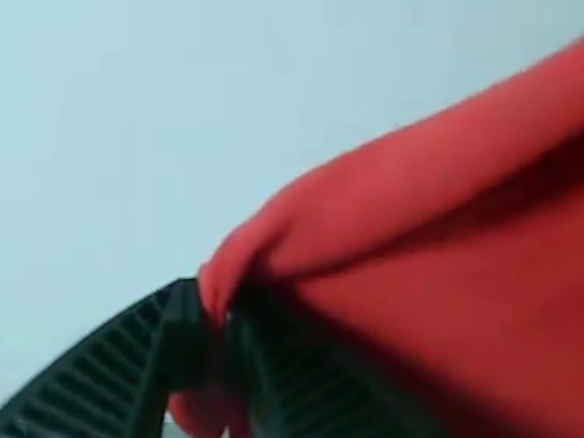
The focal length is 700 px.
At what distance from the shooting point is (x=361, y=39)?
463 millimetres

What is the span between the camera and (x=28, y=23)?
451 mm

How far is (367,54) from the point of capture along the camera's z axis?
1.529ft

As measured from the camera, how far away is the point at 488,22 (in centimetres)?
46.2

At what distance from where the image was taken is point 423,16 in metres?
0.46

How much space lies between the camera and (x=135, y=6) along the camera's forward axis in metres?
0.45

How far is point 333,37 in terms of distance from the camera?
0.46 metres

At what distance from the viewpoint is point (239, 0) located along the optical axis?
453 mm
